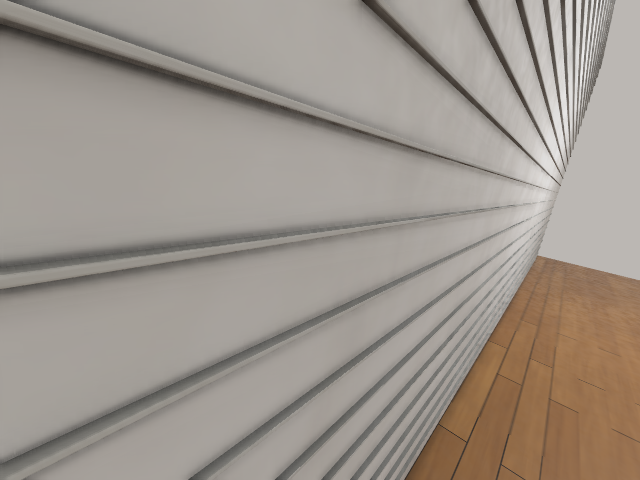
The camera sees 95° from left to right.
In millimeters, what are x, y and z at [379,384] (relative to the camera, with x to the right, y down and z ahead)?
(99, 242, 492)

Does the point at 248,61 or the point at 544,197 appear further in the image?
the point at 544,197

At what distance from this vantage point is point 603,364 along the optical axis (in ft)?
5.715

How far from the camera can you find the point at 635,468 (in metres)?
1.080

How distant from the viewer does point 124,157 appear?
0.140m

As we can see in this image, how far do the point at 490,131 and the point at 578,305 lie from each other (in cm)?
294.3

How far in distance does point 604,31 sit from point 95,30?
3.770 metres

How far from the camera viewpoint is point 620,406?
1400mm

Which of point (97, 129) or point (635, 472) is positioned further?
point (635, 472)

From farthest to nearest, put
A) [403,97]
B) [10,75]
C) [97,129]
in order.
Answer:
[403,97] → [97,129] → [10,75]

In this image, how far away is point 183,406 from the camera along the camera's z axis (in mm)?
205

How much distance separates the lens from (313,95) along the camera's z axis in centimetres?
22.0

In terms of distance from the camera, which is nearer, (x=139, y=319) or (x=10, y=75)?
(x=10, y=75)

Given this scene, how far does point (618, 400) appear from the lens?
1441 millimetres

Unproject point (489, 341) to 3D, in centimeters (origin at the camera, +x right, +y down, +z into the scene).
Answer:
(105.1, 62.9, 182.4)

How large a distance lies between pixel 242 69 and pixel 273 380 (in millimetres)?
253

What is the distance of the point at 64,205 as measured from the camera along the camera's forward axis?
128 mm

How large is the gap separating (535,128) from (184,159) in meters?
1.283

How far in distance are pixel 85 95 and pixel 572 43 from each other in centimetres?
172.4

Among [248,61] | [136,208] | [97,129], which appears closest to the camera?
[97,129]

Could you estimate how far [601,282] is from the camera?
3.501 metres

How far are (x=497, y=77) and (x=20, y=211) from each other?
69.4 cm

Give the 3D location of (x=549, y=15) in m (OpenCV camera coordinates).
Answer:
(0.551, -0.539, 0.707)
